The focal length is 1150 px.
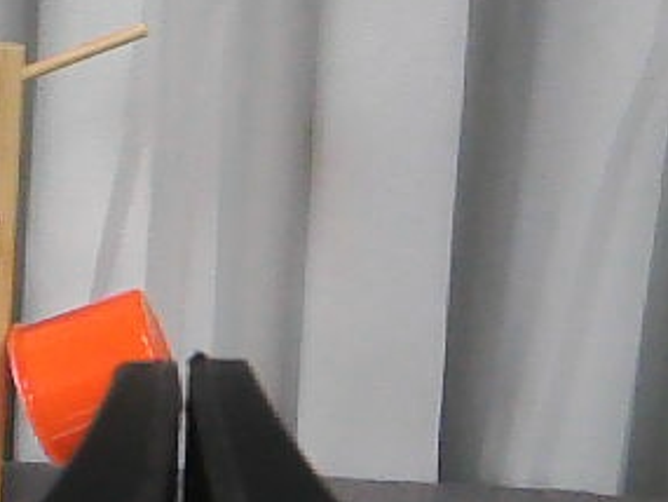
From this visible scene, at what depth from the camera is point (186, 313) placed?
728mm

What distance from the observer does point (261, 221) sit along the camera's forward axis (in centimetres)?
72.7

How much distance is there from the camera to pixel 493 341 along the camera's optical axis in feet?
2.540

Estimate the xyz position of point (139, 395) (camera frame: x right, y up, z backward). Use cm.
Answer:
(-1.7, -1.3, -10.3)

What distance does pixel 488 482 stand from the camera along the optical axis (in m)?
0.801

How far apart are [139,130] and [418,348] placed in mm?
225

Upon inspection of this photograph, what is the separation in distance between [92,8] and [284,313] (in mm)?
229

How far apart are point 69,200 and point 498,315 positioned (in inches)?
11.19

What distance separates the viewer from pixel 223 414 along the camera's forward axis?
0.329 feet

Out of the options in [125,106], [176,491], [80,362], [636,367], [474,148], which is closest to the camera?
[176,491]

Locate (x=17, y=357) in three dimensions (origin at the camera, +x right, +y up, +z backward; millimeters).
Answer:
(-151, -52, -544)

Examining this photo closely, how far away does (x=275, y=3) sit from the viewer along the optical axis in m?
0.686

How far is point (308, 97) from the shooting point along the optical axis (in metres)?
0.705

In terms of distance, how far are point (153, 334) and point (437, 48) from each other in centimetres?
25.6

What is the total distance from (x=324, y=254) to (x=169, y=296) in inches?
3.95

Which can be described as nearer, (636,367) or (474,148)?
(474,148)

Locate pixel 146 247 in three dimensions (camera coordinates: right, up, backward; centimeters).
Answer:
(-11.5, 0.2, -70.4)

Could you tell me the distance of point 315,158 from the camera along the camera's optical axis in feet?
2.334

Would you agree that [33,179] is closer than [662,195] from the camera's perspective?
Yes

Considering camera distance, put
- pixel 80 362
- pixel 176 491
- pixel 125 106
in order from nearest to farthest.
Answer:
pixel 176 491 < pixel 80 362 < pixel 125 106

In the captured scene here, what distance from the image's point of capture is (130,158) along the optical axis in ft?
2.256

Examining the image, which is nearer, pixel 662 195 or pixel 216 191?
pixel 216 191

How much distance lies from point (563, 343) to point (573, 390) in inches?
1.35
